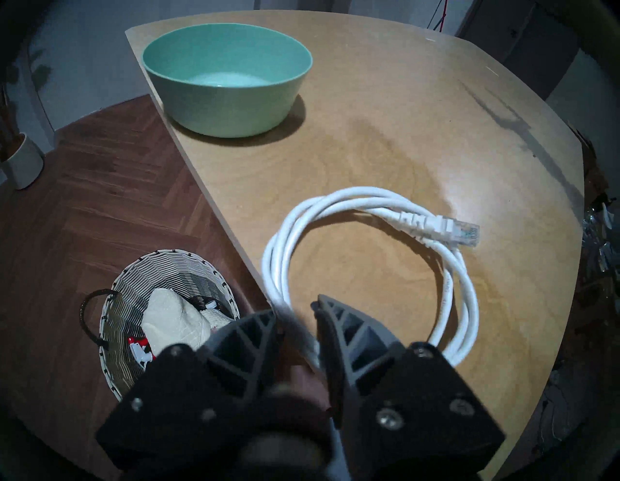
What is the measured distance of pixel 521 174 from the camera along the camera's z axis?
24.8 centimetres

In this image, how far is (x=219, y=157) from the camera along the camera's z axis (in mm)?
154

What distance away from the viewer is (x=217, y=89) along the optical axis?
12.1 cm

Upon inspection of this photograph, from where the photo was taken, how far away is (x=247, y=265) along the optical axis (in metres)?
0.130

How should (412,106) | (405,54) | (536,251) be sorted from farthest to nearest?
1. (405,54)
2. (412,106)
3. (536,251)

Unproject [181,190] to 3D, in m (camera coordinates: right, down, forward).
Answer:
(-0.543, -0.214, 0.999)

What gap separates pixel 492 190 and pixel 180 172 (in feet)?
3.805

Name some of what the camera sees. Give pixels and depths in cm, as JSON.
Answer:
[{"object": "wicker basket", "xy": [174, 252], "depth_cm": 53.6}, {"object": "cream waffle-knit cloth", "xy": [171, 316], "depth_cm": 55.4}, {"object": "mint-green bowl", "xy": [228, 78], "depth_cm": 20.2}]

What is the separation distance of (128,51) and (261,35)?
154.7cm

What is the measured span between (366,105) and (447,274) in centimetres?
18.4

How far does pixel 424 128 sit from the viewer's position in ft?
0.770

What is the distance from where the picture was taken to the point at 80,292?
0.703 metres

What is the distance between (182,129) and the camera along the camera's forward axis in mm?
161

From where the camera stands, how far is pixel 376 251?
0.473 feet

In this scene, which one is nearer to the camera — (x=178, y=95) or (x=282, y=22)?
(x=178, y=95)

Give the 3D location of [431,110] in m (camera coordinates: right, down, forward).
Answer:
(0.152, -0.155, 0.261)

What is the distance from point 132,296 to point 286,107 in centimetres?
59.7

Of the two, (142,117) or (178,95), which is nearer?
(178,95)
